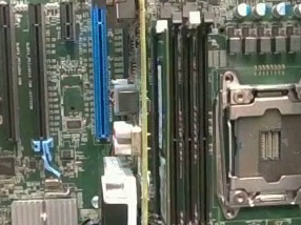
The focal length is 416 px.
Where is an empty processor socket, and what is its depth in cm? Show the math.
Location: (271, 139)
Edges: (268, 85), (270, 205)
Apparent span = √((270 − 268)² + (205 − 85)²) = 120 px
Actual span ≈ 8.4 cm
Depth = focal length × actual span / apparent span = 416 × 8.4 / 120 = 29.1 cm
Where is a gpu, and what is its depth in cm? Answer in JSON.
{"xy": [120, 212], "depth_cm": 12.5}
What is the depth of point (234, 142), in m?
0.284
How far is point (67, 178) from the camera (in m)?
0.286
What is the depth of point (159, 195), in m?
0.285
